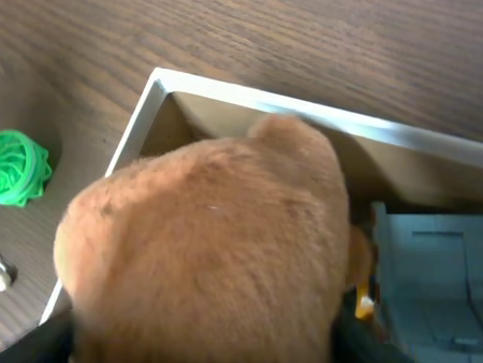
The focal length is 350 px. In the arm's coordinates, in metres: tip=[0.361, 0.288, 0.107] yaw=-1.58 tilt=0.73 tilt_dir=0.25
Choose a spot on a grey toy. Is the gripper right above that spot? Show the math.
Grey toy: at (450, 280)
Spot straight below the gripper: (204, 319)
Gap right in the picture ≈ 0.081 m
Gap up in the picture ≈ 0.012 m
Picture right, in the arm's axes = (cos(yaw), sin(yaw)) = (cos(-1.58), sin(-1.58)) = (-0.009, -1.000)
Picture up, in the arm's axes = (-sin(yaw), cos(yaw)) = (1.000, -0.009)
Move = gap right × picture right + gap up × picture up = 0.081 × (-0.009, -1.000) + 0.012 × (1.000, -0.009) = (0.011, -0.081) m
New position = tip + move = (0.361, 0.288) + (0.011, -0.081) = (0.372, 0.207) m
Distance to move = √(0.011² + (-0.081)²) = 0.082 m
Lined up (within 0.02 m)? 0.082 ≥ 0.02, so no
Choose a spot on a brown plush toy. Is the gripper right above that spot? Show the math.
Brown plush toy: at (208, 258)
Spot straight below the gripper: (204, 319)
Gap right in the picture ≈ 0.007 m
Gap up in the picture ≈ 0.014 m
Picture right, in the arm's axes = (cos(yaw), sin(yaw)) = (cos(-1.58), sin(-1.58)) = (-0.009, -1.000)
Picture up, in the arm's axes = (-sin(yaw), cos(yaw)) = (1.000, -0.009)
Move = gap right × picture right + gap up × picture up = 0.007 × (-0.009, -1.000) + 0.014 × (1.000, -0.009) = (0.014, -0.007) m
New position = tip + move = (0.361, 0.288) + (0.014, -0.007) = (0.375, 0.281) m
Distance to move = √(0.014² + (-0.007)²) = 0.016 m
Lined up (within 0.02 m)? 0.016 < 0.02, so yes
